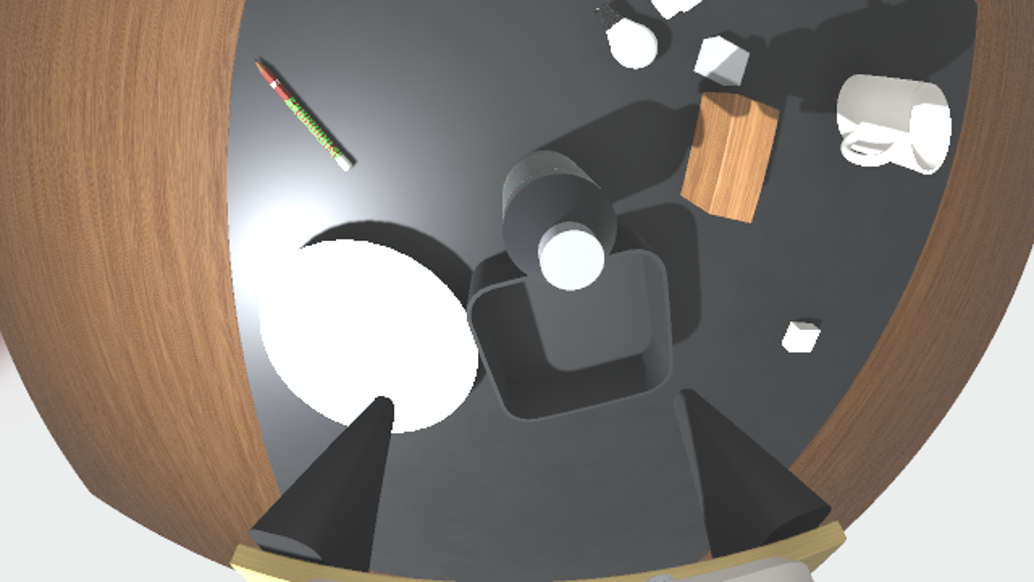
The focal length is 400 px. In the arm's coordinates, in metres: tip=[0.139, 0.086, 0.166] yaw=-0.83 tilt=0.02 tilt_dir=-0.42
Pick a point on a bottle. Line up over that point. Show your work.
Bottle: pixel (558, 219)
Where the gripper would land: (521, 255)
Error right in the picture ≈ 0.018 m
Error up in the picture ≈ 0.024 m
Picture right, in the arm's axes = (cos(yaw), sin(yaw)) = (cos(-0.83), sin(-0.83)) = (0.675, -0.738)
Picture up, in the arm's axes = (-sin(yaw), cos(yaw)) = (0.738, 0.675)
Move = error right · picture right + error up · picture up = 0.018 · (0.675, -0.738) + 0.024 · (0.738, 0.675) = (0.030, 0.003) m
New position = tip + move = (0.139, 0.086) + (0.030, 0.003) = (0.169, 0.089) m
Distance to move = √(0.030² + 0.003²) = 0.030 m
Lined up already (within 0.02 m)? 0.030 ≥ 0.02, so no
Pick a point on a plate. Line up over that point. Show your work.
Plate: pixel (367, 333)
Where the gripper would land: (521, 255)
Error right in the picture ≈ -0.141 m
Error up in the picture ≈ -0.118 m
Picture right, in the arm's axes = (cos(yaw), sin(yaw)) = (cos(-0.83), sin(-0.83)) = (0.675, -0.738)
Picture up, in the arm's axes = (-sin(yaw), cos(yaw)) = (0.738, 0.675)
Move = error right · picture right + error up · picture up = -0.141 · (0.675, -0.738) + (-0.118) · (0.738, 0.675) = (-0.182, 0.024) m
New position = tip + move = (0.139, 0.086) + (-0.182, 0.024) = (-0.043, 0.110) m
Distance to move = √((-0.182)² + 0.024²) = 0.184 m
Lined up already (within 0.02 m)? 0.184 ≥ 0.02, so no
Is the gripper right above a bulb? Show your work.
Bulb: pixel (627, 37)
Where the gripper would land: (521, 255)
Error right in the picture ≈ 0.076 m
Error up in the picture ≈ 0.128 m
Picture right, in the arm's axes = (cos(yaw), sin(yaw)) = (cos(-0.83), sin(-0.83)) = (0.675, -0.738)
Picture up, in the arm's axes = (-sin(yaw), cos(yaw)) = (0.738, 0.675)
Move = error right · picture right + error up · picture up = 0.076 · (0.675, -0.738) + 0.128 · (0.738, 0.675) = (0.146, 0.030) m
New position = tip + move = (0.139, 0.086) + (0.146, 0.030) = (0.285, 0.116) m
Distance to move = √(0.146² + 0.030²) = 0.149 m
Lined up (within 0.02 m)? 0.149 ≥ 0.02, so no
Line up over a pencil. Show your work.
Pencil: pixel (304, 117)
Where the gripper would land: (521, 255)
Error right in the picture ≈ -0.165 m
Error up in the picture ≈ 0.083 m
Picture right, in the arm's axes = (cos(yaw), sin(yaw)) = (cos(-0.83), sin(-0.83)) = (0.675, -0.738)
Picture up, in the arm's axes = (-sin(yaw), cos(yaw)) = (0.738, 0.675)
Move = error right · picture right + error up · picture up = -0.165 · (0.675, -0.738) + 0.083 · (0.738, 0.675) = (-0.050, 0.178) m
New position = tip + move = (0.139, 0.086) + (-0.050, 0.178) = (0.089, 0.264) m
Distance to move = √((-0.050)² + 0.178²) = 0.185 m
Lined up already (within 0.02 m)? 0.185 ≥ 0.02, so no
